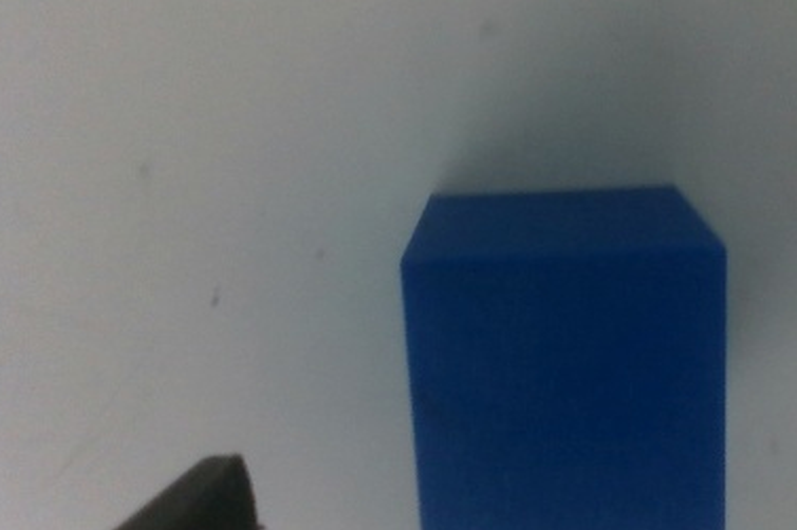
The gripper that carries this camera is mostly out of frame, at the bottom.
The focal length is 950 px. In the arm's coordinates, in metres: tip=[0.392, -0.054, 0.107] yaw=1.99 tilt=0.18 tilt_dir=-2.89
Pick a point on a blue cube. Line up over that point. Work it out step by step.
Blue cube: pixel (561, 281)
Spot straight below the gripper: (554, 427)
Error right in the image: about 0.003 m
Error up in the image: about 0.023 m
Image right, in the arm's axes = (cos(yaw), sin(yaw)) = (cos(1.99), sin(1.99)) = (-0.407, 0.913)
Image up, in the arm's axes = (-sin(yaw), cos(yaw)) = (-0.913, -0.407)
Move = error right * image right + error up * image up = 0.003 * (-0.407, 0.913) + 0.023 * (-0.913, -0.407) = (-0.022, -0.007) m
New position = tip + move = (0.392, -0.054) + (-0.022, -0.007) = (0.370, -0.061) m
Distance to move = sqrt((-0.022)^2 + (-0.007)^2) = 0.023 m
Already lined up (within 0.02 m)? 0.023 >= 0.02, so no
